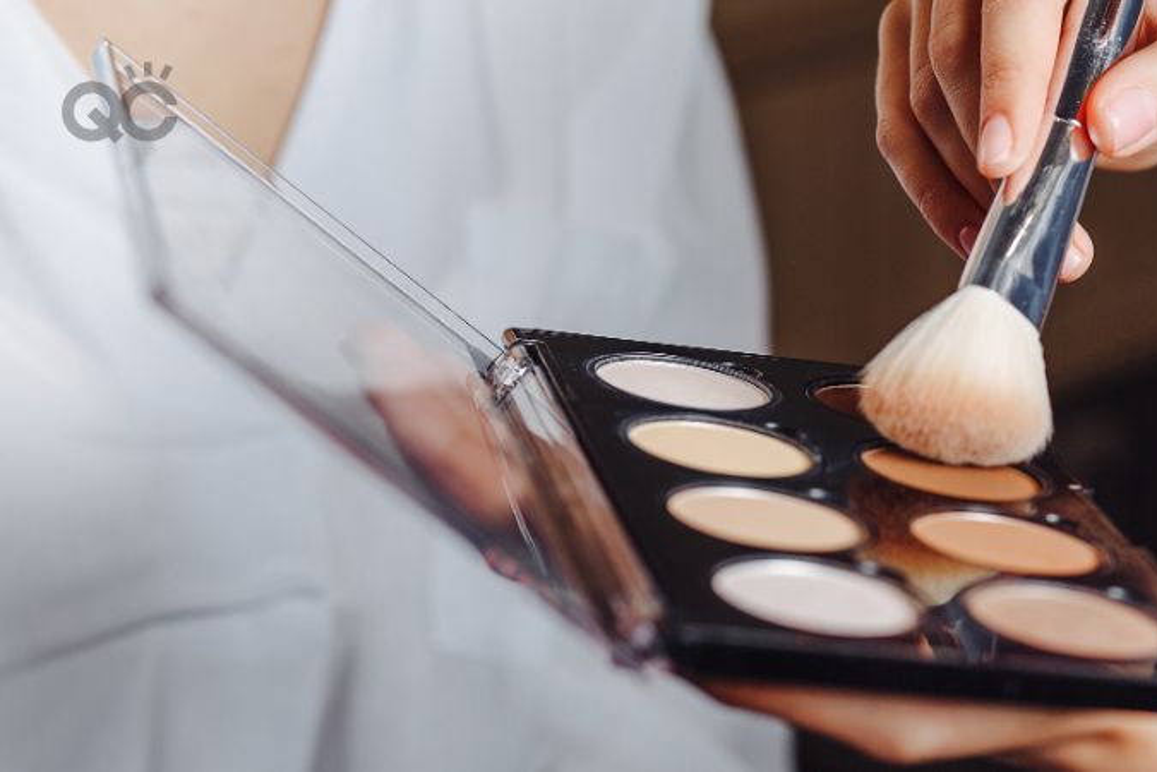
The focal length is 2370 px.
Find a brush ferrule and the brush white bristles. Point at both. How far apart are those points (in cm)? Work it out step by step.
Brush ferrule: at (1034, 225), depth ≈ 44.2 cm
Brush white bristles: at (962, 383), depth ≈ 42.1 cm
Offset across the image ≈ 3.3 cm
Depth offset = 44.2 − 42.1 = 2.1 cm
Straight-line distance = √(offset across the image² + depth offset²) = √(3.3² + 2.1²) = 3.9 cm
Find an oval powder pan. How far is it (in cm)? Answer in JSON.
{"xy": [816, 597], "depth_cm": 38.0}
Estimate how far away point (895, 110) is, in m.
0.539
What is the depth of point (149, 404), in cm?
54.9
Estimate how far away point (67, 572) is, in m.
0.531
